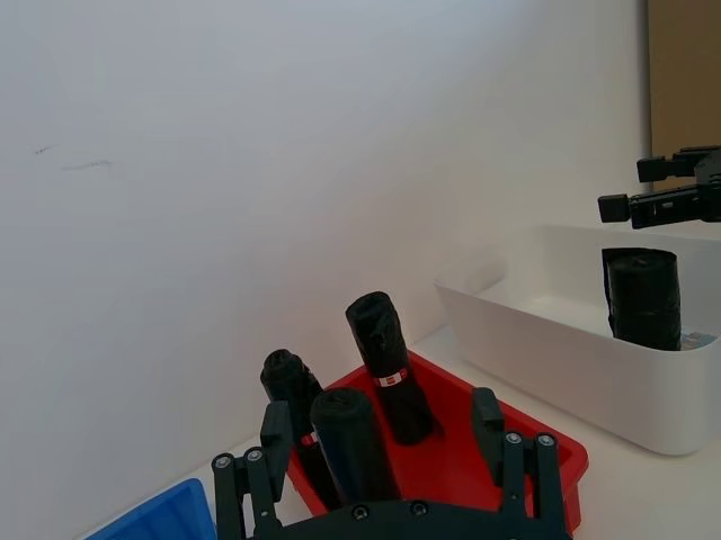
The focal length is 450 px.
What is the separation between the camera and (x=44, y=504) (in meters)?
0.445

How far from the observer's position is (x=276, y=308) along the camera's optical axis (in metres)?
0.529

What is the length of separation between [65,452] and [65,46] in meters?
0.391

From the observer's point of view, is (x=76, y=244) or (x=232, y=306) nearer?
(x=76, y=244)

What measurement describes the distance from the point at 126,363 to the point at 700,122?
0.907 meters

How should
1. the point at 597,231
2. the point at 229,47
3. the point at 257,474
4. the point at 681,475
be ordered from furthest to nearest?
the point at 597,231 > the point at 229,47 > the point at 681,475 > the point at 257,474

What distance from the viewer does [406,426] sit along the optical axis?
1.444 feet

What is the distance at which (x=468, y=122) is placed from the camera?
614mm

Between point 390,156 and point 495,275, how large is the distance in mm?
213

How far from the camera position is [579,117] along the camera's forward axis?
72.2 centimetres

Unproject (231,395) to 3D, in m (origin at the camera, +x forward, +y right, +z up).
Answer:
(0.522, -0.155, -0.156)

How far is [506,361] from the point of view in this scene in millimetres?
476

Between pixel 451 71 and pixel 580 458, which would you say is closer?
pixel 580 458

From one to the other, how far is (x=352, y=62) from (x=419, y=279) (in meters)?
0.294

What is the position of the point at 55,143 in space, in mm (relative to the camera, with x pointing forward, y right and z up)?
(399, -278, 109)

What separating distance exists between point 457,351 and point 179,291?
35.5 centimetres

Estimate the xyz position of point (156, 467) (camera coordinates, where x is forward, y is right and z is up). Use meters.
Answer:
(0.494, -0.232, -0.229)

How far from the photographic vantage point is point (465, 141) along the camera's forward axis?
0.619 m

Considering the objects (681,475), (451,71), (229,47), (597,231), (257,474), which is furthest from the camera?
(451,71)

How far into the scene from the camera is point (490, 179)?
652mm

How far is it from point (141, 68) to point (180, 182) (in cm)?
11.2

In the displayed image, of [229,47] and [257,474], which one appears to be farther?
[229,47]

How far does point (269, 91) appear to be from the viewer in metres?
0.480
